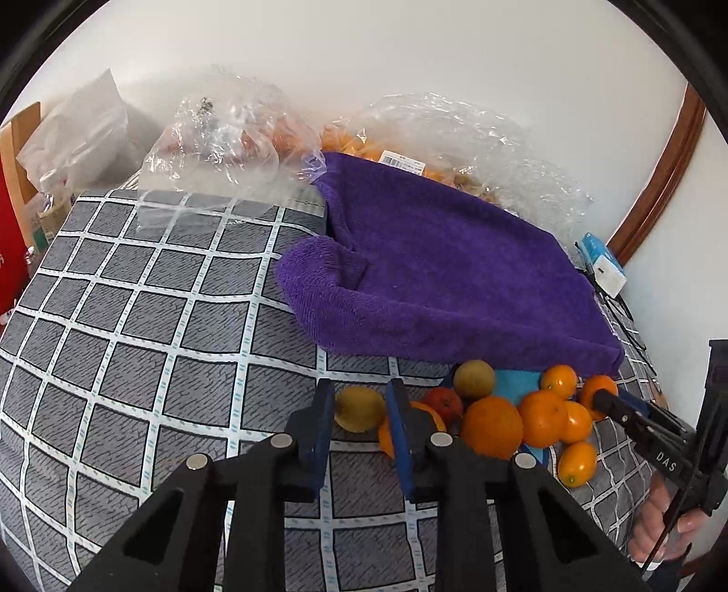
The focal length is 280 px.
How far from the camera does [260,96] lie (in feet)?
0.766

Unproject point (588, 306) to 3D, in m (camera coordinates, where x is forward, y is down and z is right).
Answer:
(0.257, -0.010, 0.282)

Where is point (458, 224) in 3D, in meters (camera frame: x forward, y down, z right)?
(0.301, -0.105, 0.117)

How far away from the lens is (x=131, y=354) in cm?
11.4

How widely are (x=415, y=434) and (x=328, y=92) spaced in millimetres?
442

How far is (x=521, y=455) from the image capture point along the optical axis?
6.6cm

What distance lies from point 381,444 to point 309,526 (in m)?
0.053

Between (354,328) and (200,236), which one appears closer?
(354,328)

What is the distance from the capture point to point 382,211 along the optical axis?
262 millimetres

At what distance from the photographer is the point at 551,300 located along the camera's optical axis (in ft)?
0.877

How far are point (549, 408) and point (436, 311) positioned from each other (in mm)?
101

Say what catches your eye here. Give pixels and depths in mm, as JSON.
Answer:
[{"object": "yellow fruit", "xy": [360, 408], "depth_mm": 127}, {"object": "purple towel-covered tray", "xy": [451, 283], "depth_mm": 222}, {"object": "small red fruit", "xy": [442, 403], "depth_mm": 138}]

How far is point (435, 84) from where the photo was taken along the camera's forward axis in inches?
12.02

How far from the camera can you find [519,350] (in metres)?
0.171

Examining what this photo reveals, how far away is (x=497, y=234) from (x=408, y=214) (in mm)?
132

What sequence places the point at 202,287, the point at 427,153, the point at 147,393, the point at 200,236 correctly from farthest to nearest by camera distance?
the point at 427,153
the point at 200,236
the point at 202,287
the point at 147,393

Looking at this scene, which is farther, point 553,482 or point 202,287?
point 202,287

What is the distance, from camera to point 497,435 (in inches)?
4.85
